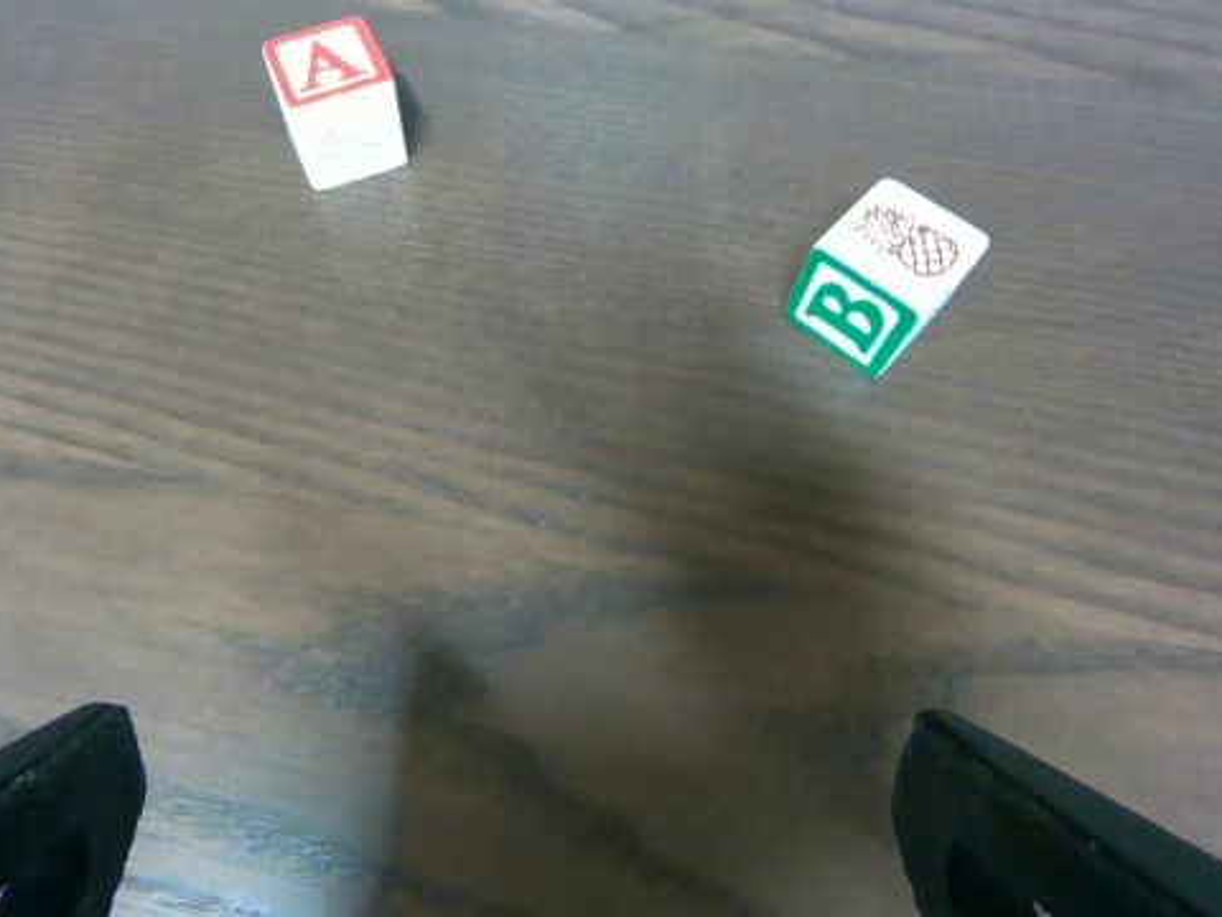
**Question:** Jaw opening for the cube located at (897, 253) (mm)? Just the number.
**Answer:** 32

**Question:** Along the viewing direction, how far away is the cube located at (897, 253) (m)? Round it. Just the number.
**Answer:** 0.19

